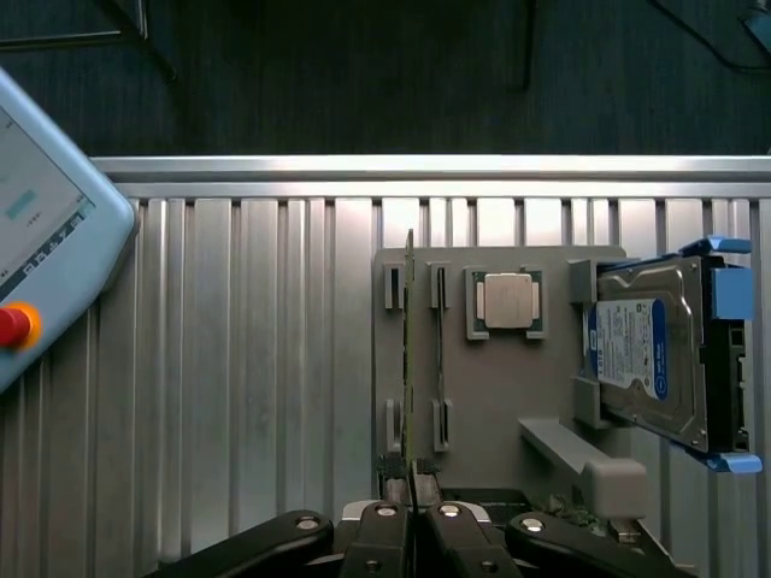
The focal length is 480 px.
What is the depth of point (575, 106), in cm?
125.9
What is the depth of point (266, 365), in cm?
39.5
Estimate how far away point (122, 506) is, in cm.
39.1
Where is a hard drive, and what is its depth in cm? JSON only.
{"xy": [665, 352], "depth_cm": 26.6}
